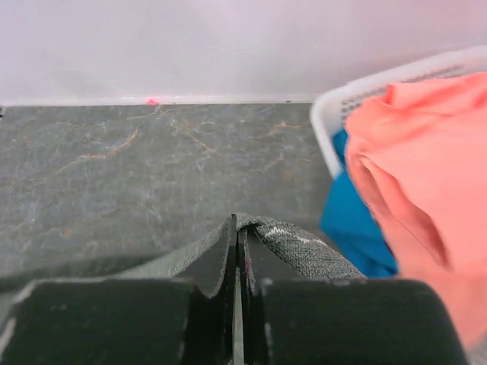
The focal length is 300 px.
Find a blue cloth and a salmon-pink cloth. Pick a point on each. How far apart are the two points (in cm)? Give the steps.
Blue cloth: at (353, 228), depth ~ 31.5 cm
Salmon-pink cloth: at (411, 167), depth ~ 34.3 cm
Difference in the image plane ~ 10.3 cm
Depth difference = 34.3 - 31.5 = 2.8 cm
Straight-line distance = sqrt(difference in the image plane**2 + depth difference**2) = sqrt(10.3**2 + 2.8**2) = 10.7 cm
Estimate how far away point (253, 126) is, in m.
0.521
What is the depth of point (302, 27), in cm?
39.9
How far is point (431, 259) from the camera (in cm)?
29.9
